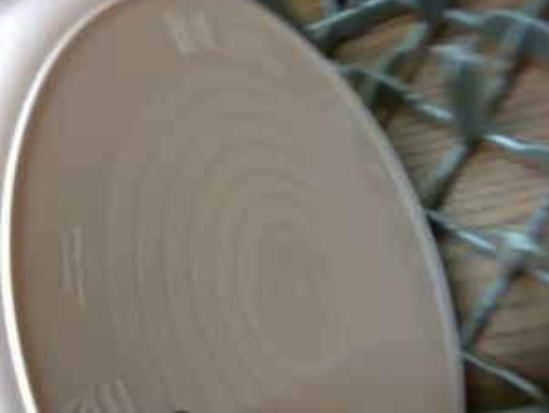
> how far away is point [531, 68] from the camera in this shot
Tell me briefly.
Point [531, 68] sits 24.4 centimeters from the camera.
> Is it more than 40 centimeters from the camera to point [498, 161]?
No.
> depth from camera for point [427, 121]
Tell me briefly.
Point [427, 121] appears at a camera distance of 25.4 centimeters.
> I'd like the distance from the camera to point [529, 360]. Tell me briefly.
In this image, the depth of point [529, 360] is roughly 22.8 centimeters.
